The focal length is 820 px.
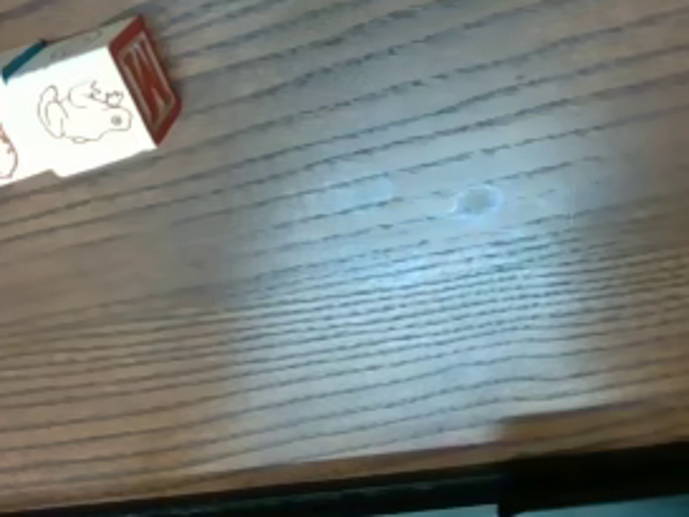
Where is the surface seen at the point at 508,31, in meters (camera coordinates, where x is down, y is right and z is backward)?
(-0.063, 0.046, -0.222)

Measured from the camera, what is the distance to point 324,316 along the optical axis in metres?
0.28

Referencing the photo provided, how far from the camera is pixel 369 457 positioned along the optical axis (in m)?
0.31

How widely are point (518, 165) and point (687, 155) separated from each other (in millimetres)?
50

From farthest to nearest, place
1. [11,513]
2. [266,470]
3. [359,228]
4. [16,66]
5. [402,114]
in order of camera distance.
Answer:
[11,513], [266,470], [359,228], [402,114], [16,66]

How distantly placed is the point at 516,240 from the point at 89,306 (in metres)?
0.14

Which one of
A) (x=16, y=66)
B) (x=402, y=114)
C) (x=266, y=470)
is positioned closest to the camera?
(x=16, y=66)

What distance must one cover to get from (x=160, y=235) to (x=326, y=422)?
3.68 inches

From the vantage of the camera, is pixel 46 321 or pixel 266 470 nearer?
pixel 46 321

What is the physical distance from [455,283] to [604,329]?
53mm

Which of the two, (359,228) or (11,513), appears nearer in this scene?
(359,228)

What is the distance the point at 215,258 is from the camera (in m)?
0.27

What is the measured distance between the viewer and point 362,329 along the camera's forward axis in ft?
0.92

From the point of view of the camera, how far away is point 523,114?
23.5 centimetres

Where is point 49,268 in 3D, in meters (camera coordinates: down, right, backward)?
(0.003, -0.098, -0.277)

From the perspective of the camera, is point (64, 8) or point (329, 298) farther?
point (329, 298)

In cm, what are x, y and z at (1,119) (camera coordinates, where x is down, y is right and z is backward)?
(-3.6, -8.9, -21.4)

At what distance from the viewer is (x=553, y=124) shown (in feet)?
0.77

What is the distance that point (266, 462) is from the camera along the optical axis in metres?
0.32

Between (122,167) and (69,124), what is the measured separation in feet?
0.14

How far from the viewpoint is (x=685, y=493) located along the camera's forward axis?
0.866 ft

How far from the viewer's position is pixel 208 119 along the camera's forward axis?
244mm

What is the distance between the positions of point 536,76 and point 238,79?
3.36 inches
